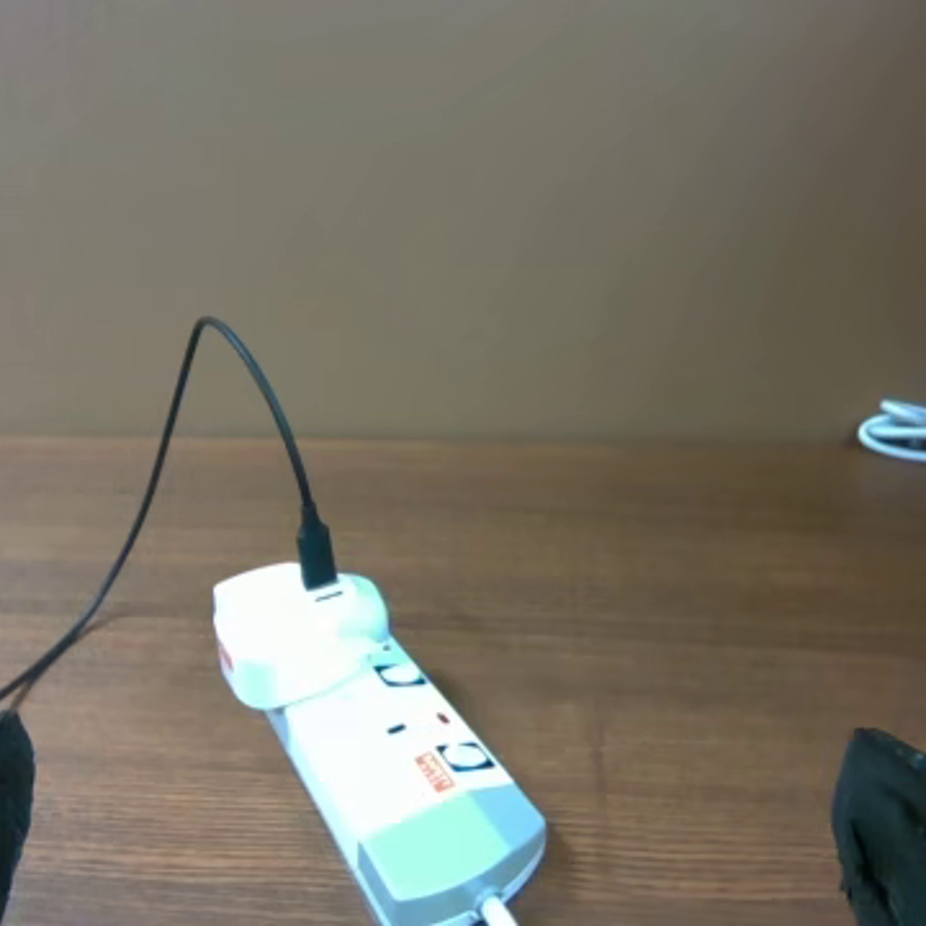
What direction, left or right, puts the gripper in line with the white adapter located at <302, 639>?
left
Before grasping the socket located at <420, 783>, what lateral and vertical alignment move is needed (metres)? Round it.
0.01 left, 0.16 down
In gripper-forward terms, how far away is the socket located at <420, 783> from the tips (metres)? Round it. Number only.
0.15
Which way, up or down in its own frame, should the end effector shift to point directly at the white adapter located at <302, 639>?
down
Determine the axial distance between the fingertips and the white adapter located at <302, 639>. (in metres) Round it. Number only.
0.20
